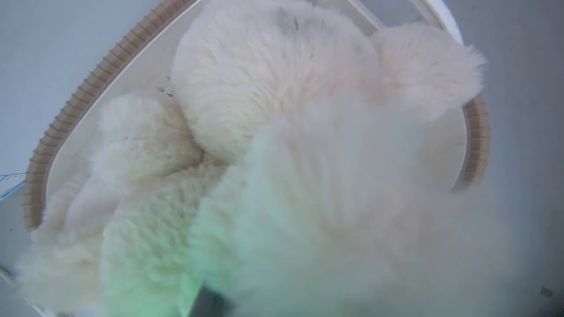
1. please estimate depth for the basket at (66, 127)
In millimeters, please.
144 mm
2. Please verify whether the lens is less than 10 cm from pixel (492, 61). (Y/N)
N
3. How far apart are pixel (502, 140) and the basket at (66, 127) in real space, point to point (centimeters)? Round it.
48 cm
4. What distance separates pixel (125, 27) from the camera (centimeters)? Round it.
15 cm
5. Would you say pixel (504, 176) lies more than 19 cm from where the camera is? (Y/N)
Y
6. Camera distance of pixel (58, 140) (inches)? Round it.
6 in
